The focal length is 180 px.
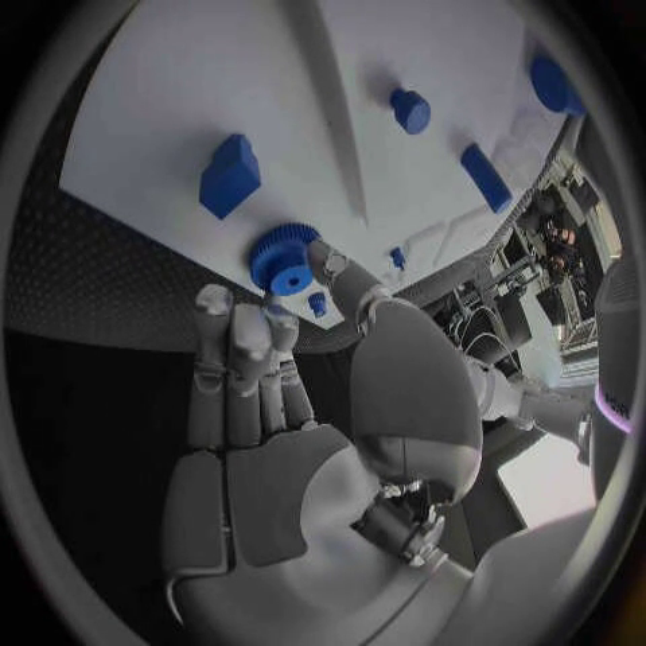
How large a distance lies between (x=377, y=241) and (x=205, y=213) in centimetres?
14.8

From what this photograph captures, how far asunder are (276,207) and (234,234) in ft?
0.099

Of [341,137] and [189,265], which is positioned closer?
[341,137]

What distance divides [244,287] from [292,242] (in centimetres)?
7.4

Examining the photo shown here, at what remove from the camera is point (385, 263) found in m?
0.213

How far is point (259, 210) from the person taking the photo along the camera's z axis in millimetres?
96

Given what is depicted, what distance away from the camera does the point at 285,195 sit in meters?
0.094

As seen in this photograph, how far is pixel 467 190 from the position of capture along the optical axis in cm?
12.4

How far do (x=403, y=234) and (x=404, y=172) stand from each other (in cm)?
8.7

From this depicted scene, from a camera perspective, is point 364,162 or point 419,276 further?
point 419,276

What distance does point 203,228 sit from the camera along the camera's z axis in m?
0.088

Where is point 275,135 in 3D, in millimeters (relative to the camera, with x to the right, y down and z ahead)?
(-19, -67, 63)

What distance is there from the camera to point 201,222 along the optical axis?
0.085 meters

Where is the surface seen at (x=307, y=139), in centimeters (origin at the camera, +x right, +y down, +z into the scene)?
(-0.5, -7.0, 6.9)

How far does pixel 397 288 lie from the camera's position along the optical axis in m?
0.317

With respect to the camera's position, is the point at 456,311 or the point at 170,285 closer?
the point at 170,285

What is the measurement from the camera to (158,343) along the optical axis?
6.79 inches
